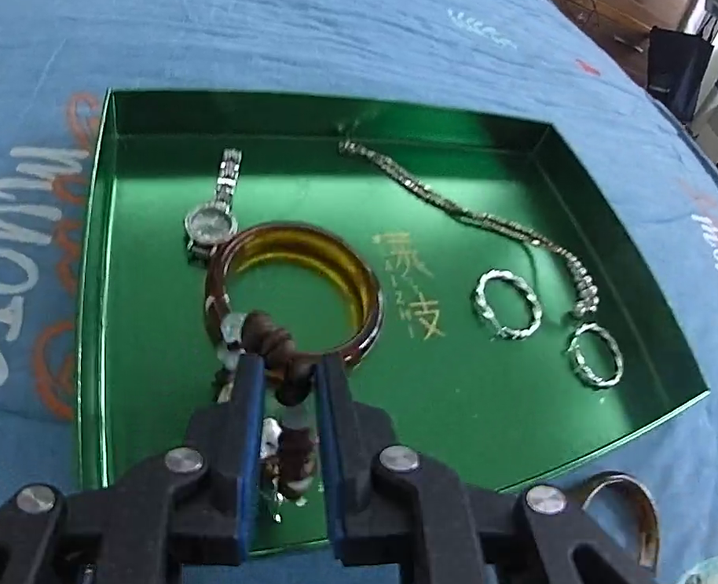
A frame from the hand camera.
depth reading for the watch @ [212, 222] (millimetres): 209
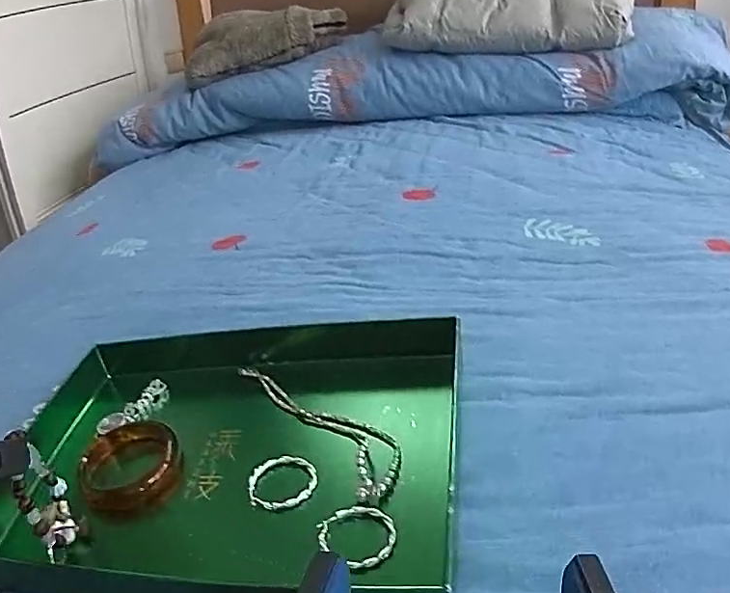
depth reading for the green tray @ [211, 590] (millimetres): 235
